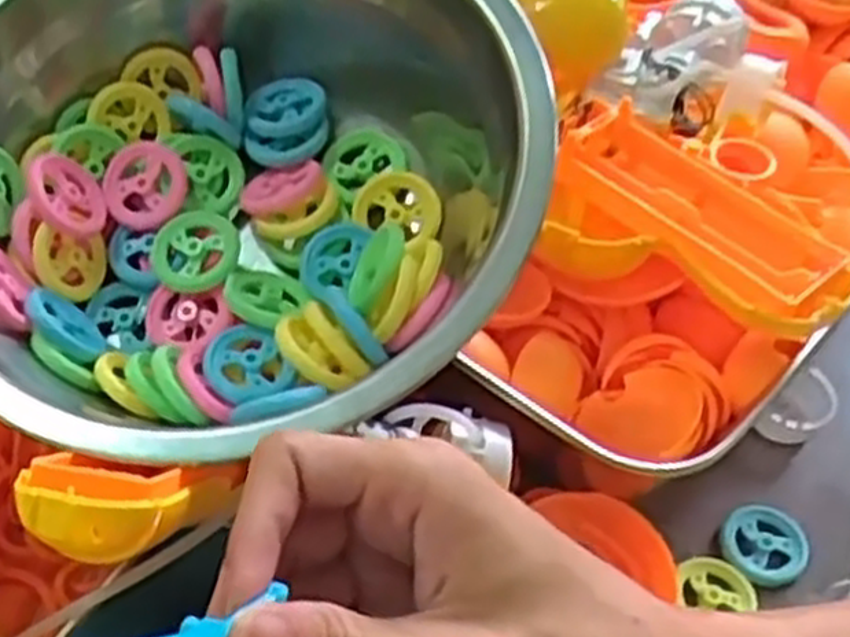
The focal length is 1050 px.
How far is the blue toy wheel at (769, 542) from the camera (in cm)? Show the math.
Opposite edges: (730, 512), (801, 575)
True span ≈ 3.4 cm
Span in pixels = sqrt((801 - 730)^2 + (575 - 512)^2) = 95 px
Depth = focal length * true span / span in pixels = 1050 * 3.4 / 95 = 37.6 cm
